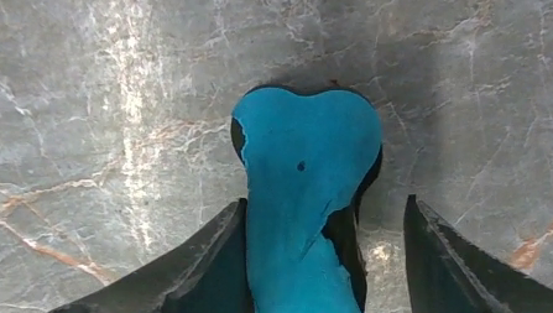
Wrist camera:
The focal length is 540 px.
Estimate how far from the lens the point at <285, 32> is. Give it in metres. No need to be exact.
0.15
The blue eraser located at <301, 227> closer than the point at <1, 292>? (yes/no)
yes
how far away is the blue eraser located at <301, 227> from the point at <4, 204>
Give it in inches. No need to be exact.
4
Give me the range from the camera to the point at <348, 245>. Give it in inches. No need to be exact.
5
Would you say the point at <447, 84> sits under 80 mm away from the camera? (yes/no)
no
